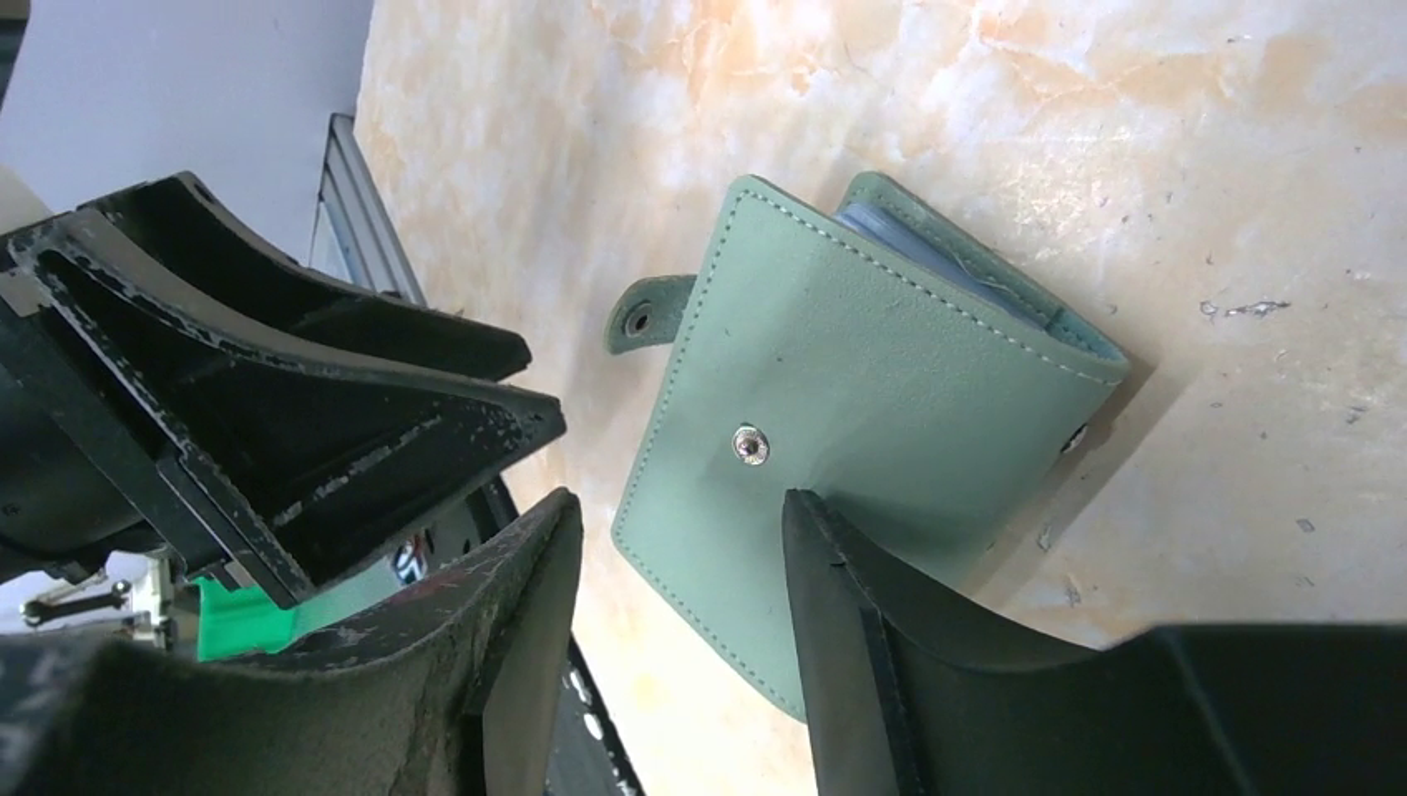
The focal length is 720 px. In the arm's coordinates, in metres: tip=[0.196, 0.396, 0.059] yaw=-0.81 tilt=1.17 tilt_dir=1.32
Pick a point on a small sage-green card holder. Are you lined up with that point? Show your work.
Small sage-green card holder: pixel (886, 380)
Spot straight below the gripper: (738, 496)
Gap right in the picture: about 0.038 m
Gap up in the picture: about 0.025 m
Picture right, in the arm's axes = (cos(yaw), sin(yaw)) = (cos(-0.81), sin(-0.81)) = (0.689, -0.724)
Picture up, in the arm's axes = (-sin(yaw), cos(yaw)) = (0.724, 0.689)
Move = gap right * picture right + gap up * picture up = 0.038 * (0.689, -0.724) + 0.025 * (0.724, 0.689) = (0.044, -0.010) m
New position = tip + move = (0.196, 0.396) + (0.044, -0.010) = (0.240, 0.386) m
Distance to move = sqrt(0.044^2 + (-0.010)^2) = 0.045 m
Lined up (within 0.02 m)? 0.045 >= 0.02, so no
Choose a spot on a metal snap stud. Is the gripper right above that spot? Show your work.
Metal snap stud: pixel (749, 440)
Spot straight below the gripper: (738, 496)
Gap right in the picture: about 0.005 m
Gap up in the picture: about 0.013 m
Picture right, in the arm's axes = (cos(yaw), sin(yaw)) = (cos(-0.81), sin(-0.81)) = (0.689, -0.724)
Picture up, in the arm's axes = (-sin(yaw), cos(yaw)) = (0.724, 0.689)
Move = gap right * picture right + gap up * picture up = 0.005 * (0.689, -0.724) + 0.013 * (0.724, 0.689) = (0.013, 0.005) m
New position = tip + move = (0.196, 0.396) + (0.013, 0.005) = (0.209, 0.401) m
Distance to move = sqrt(0.013^2 + 0.005^2) = 0.014 m
Lined up (within 0.02 m)? 0.014 < 0.02, so yes
